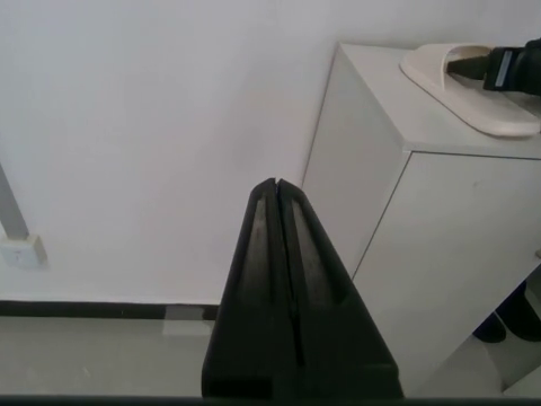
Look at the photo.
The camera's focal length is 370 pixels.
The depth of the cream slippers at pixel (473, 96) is 11.2 inches.
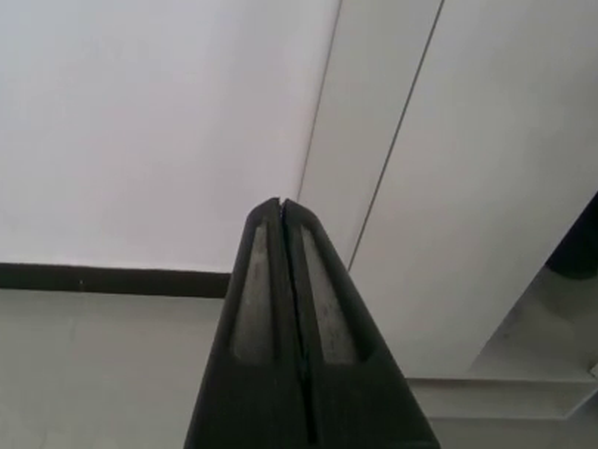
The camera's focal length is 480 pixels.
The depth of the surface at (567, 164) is 14.7 inches.
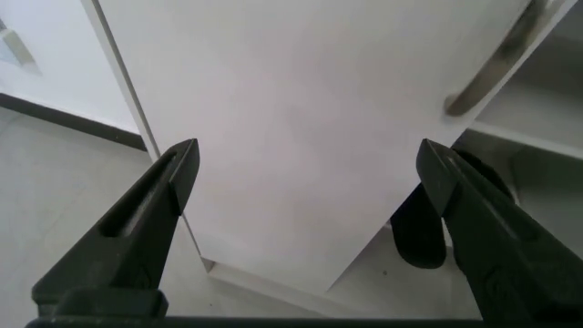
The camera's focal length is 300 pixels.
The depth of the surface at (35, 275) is 19.6 inches.
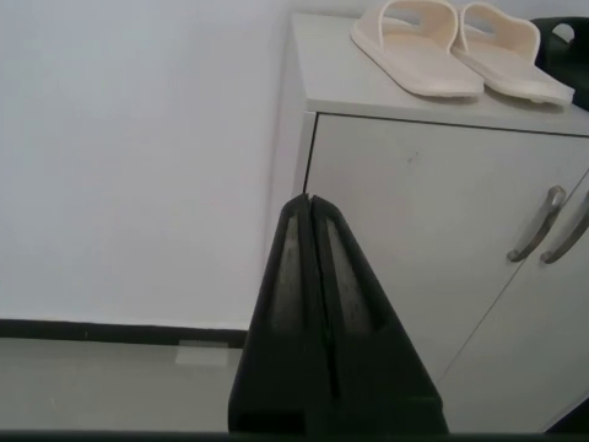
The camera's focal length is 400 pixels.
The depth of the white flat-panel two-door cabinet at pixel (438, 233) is 11.0 inches.
